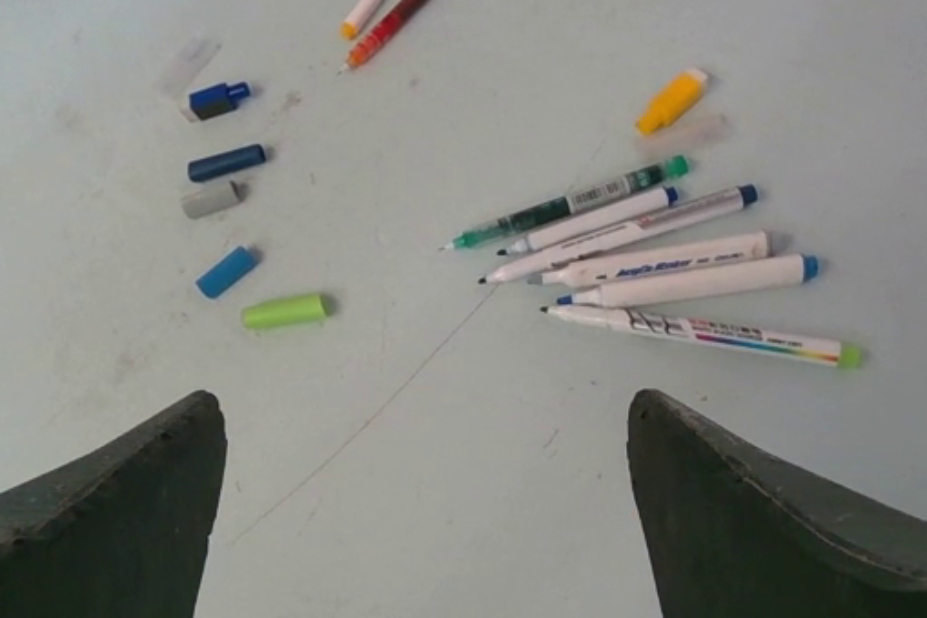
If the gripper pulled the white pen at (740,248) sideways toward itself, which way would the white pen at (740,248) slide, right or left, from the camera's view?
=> left
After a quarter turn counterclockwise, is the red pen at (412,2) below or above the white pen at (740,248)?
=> below
